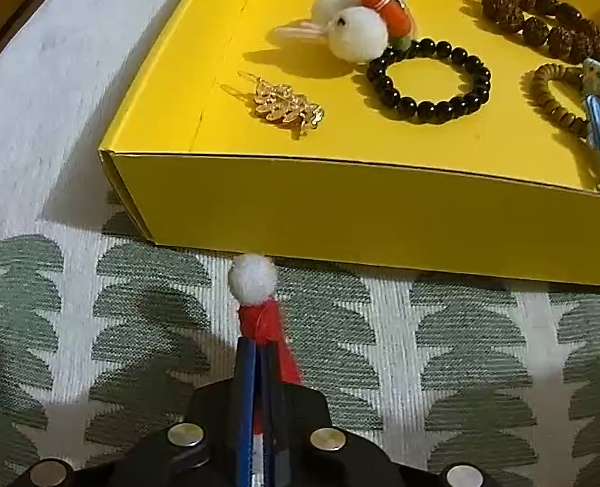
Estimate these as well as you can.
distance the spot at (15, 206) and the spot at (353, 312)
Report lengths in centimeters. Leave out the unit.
16.1
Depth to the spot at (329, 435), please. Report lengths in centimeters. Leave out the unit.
8.0
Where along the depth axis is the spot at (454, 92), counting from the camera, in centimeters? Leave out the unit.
20.9
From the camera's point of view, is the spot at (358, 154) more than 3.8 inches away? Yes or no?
Yes
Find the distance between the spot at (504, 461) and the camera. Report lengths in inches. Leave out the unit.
5.5
